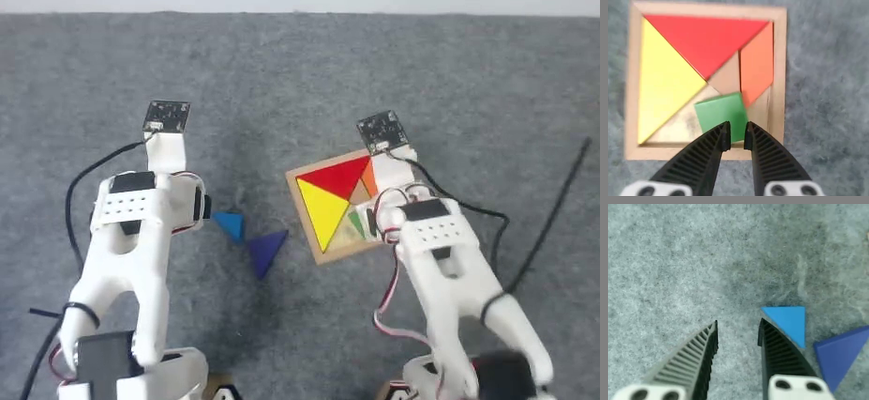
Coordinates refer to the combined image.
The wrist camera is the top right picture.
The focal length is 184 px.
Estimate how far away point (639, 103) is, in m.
0.148
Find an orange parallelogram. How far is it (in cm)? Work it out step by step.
Pixel: (756, 67)
Opposite edges: (740, 64), (773, 64)
Size in the image = 773 - 740 = 33 px
Actual size ~ 2.7 cm
Depth = focal length * actual size / size in the image = 184 * 2.7 / 33 = 15.1 cm
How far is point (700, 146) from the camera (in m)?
0.100
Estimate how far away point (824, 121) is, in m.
0.163
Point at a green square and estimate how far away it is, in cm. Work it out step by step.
Pixel: (720, 115)
Opposite edges: (700, 126), (746, 113)
Size in the image = sqrt((746 - 700)**2 + (126 - 113)**2) = 48 px
Actual size ~ 3.7 cm
Depth = focal length * actual size / size in the image = 184 * 3.7 / 48 = 14.2 cm
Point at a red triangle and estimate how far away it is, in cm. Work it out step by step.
Pixel: (708, 38)
Opposite edges: (704, 79), (707, 17)
Size in the image = sqrt((707 - 704)**2 + (79 - 17)**2) = 62 px
Actual size ~ 5.1 cm
Depth = focal length * actual size / size in the image = 184 * 5.1 / 62 = 15.1 cm
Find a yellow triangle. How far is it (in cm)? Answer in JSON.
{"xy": [662, 80], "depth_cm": 15.1}
